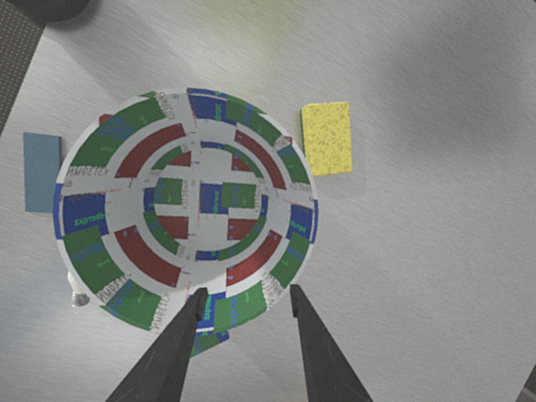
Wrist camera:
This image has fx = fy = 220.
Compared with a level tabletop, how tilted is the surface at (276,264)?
78 degrees.
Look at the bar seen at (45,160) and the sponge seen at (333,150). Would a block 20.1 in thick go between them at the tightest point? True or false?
False.
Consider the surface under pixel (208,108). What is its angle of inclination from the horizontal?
79 degrees.
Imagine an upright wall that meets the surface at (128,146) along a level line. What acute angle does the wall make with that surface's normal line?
77 degrees.
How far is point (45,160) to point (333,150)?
12.8 in.
